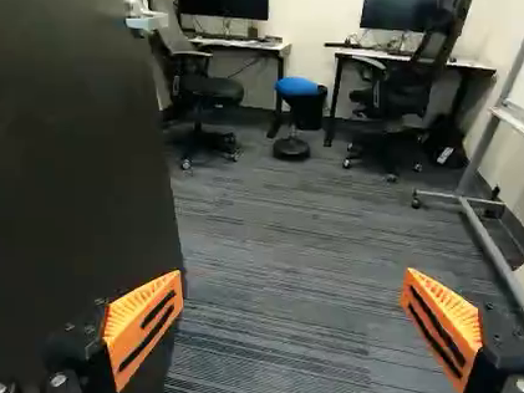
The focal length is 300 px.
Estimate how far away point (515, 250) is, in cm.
165.6
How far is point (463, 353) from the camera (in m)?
0.12
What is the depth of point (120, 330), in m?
0.13
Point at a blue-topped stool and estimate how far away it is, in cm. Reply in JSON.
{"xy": [305, 97], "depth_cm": 215.6}
